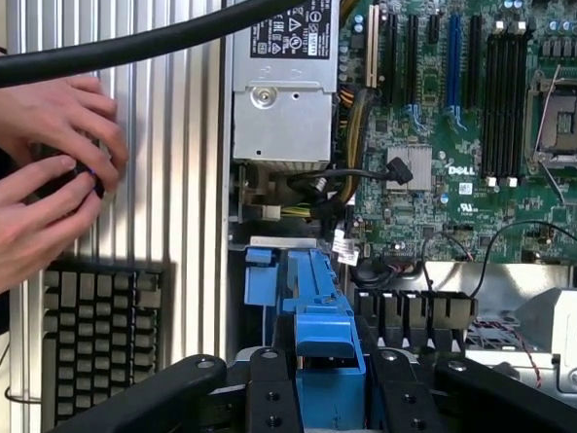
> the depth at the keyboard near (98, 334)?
About 39.7 centimeters.
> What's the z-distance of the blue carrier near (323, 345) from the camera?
About 11.2 centimeters.
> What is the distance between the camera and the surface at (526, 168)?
About 38.5 centimeters.
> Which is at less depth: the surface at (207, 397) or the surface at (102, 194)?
The surface at (207, 397).
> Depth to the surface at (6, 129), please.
About 34.9 centimeters.
